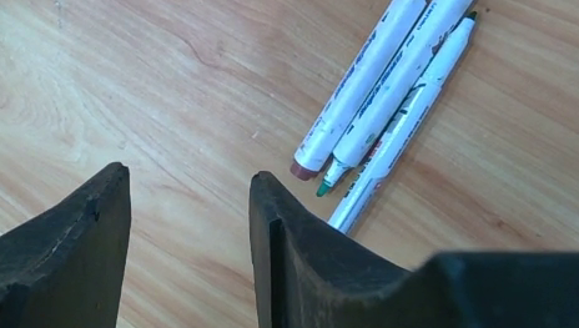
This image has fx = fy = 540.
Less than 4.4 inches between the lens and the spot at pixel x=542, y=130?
no
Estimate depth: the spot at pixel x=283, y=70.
about 9.8 inches
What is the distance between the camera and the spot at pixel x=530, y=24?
about 8.8 inches
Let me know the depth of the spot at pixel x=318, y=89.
about 9.7 inches
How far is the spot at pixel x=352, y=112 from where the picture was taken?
about 9.3 inches
